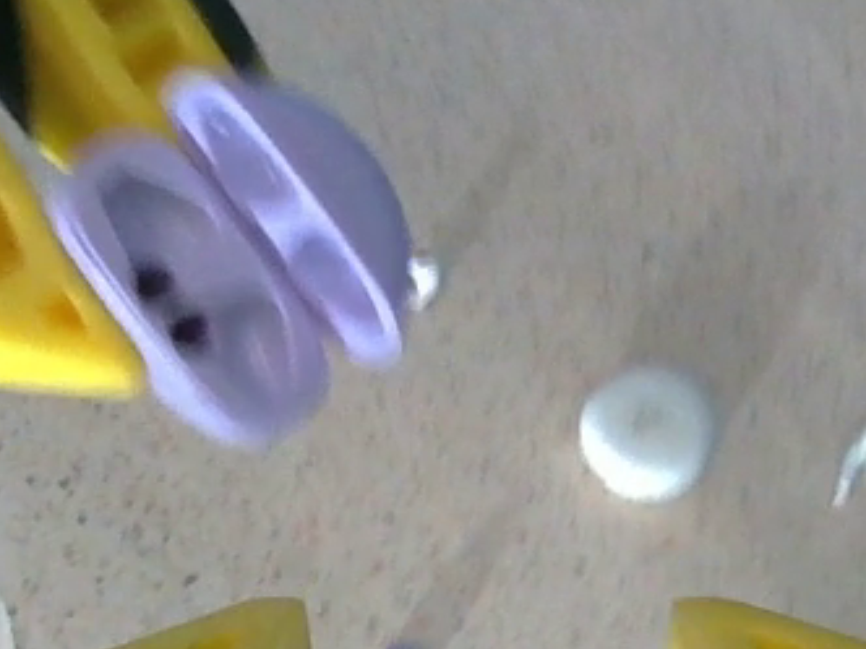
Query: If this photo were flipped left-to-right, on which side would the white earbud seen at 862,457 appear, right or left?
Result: left
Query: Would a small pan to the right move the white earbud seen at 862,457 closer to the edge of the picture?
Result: no
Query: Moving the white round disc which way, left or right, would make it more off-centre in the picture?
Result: right
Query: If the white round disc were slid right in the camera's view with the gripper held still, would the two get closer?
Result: no
